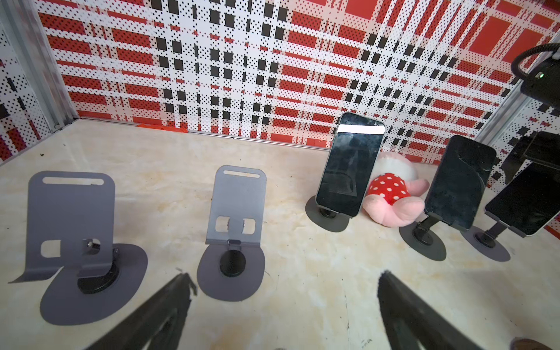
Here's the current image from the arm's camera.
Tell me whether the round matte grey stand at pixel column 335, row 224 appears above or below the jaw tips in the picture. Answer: above
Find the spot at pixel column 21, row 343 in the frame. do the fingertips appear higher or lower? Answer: higher
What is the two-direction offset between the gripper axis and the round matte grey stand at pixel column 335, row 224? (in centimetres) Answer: right 9.5 cm, down 14.7 cm
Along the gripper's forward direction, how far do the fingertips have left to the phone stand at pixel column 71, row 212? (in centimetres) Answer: approximately 8.1 cm
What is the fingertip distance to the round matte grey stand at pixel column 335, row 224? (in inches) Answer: approximately 10.9 in
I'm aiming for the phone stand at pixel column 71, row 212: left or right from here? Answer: left
